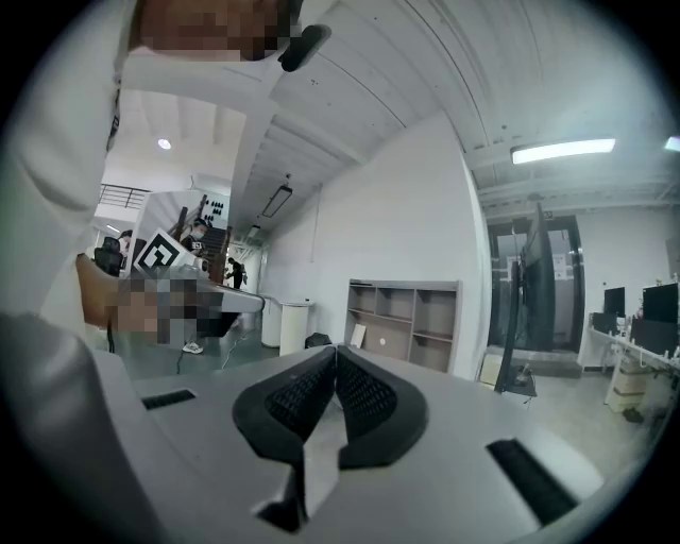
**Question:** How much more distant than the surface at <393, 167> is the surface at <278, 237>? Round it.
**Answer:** around 2.8 meters

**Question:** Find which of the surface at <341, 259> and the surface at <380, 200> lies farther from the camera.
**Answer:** the surface at <341, 259>

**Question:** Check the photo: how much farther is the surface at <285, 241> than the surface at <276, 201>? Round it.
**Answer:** around 1.1 meters

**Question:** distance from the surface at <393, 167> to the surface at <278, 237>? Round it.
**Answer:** around 3.6 meters

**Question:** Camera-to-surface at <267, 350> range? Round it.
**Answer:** around 2.0 meters

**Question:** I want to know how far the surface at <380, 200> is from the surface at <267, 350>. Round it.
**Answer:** around 2.4 meters

